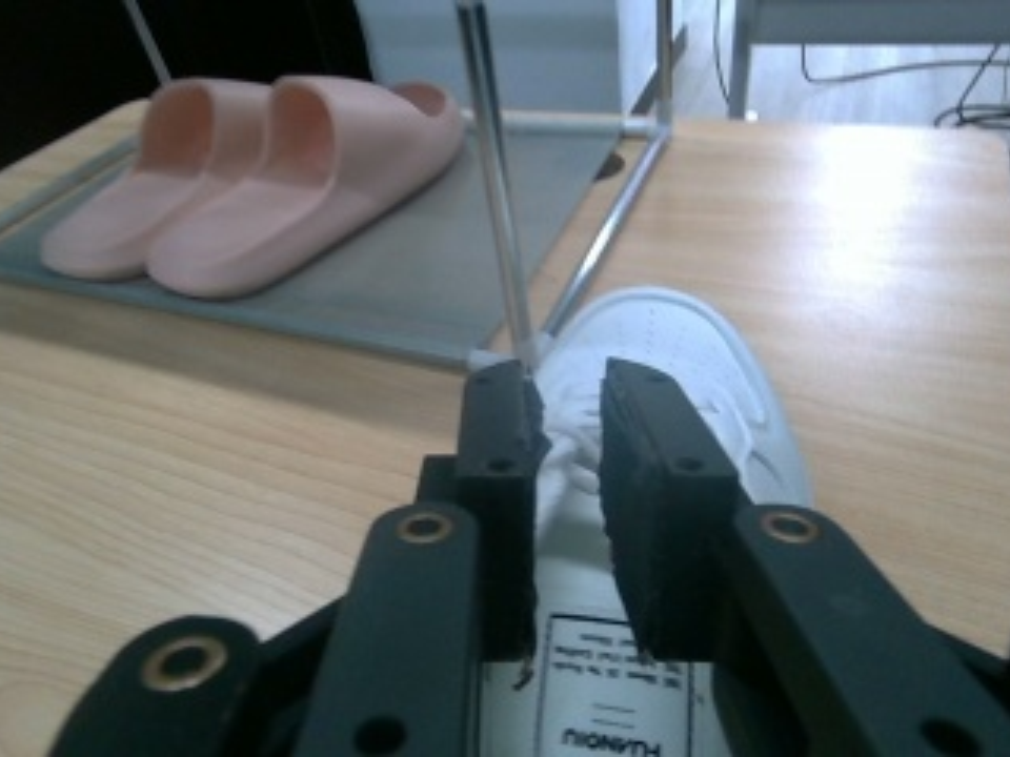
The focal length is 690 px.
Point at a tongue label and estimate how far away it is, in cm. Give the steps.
Position in the image: (617, 698)
Opposite edges: (542, 683), (693, 689)
Span in pixels = √((693 - 542)² + (689 - 683)²) = 151 px
Real span ≈ 3.5 cm
Depth = focal length × real span / span in pixels = 690 × 3.5 / 151 = 16.0 cm
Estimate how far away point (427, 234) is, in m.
0.43
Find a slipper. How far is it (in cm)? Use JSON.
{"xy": [361, 137], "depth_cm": 43.2}
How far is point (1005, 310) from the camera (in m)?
0.32
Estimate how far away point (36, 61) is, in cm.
120.9
